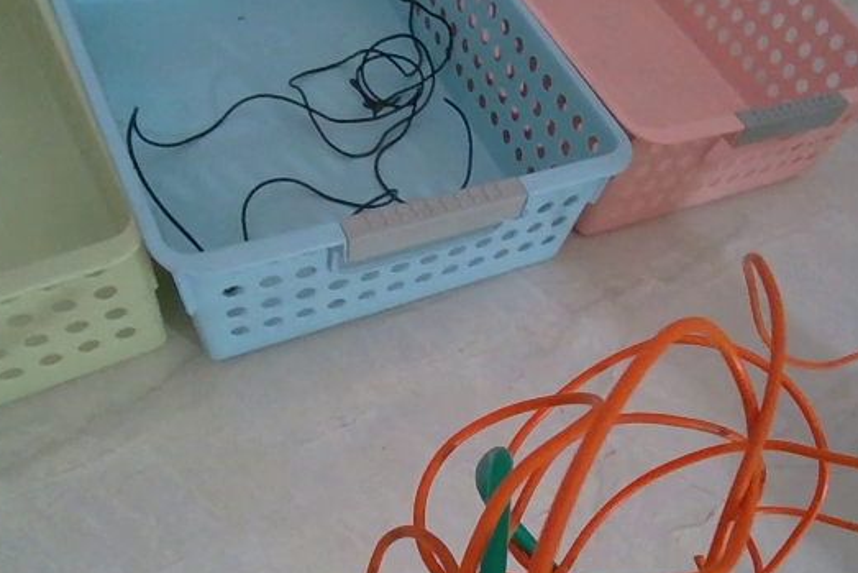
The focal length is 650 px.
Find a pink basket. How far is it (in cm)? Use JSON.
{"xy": [730, 84], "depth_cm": 46.6}
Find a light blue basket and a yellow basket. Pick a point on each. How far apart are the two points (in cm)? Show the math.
Light blue basket: pixel (176, 53), depth ≈ 37.6 cm
Yellow basket: pixel (53, 286), depth ≈ 21.2 cm
Offset in the image plane ≈ 16.6 cm
Depth offset = 37.6 - 21.2 = 16.4 cm
Total distance = √(offset in the image plane² + depth offset²) = √(16.6² + 16.4²) = 23.3 cm
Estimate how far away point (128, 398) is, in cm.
27.8
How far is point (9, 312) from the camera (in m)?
0.217
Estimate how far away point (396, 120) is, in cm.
38.5
